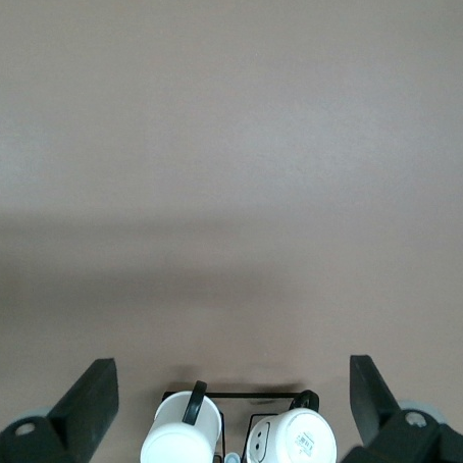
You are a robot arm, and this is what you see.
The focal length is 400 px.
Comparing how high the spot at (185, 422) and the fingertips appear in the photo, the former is lower.
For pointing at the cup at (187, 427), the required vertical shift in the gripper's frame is down.
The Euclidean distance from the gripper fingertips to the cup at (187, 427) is 37.0 centimeters.
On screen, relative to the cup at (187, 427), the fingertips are higher.
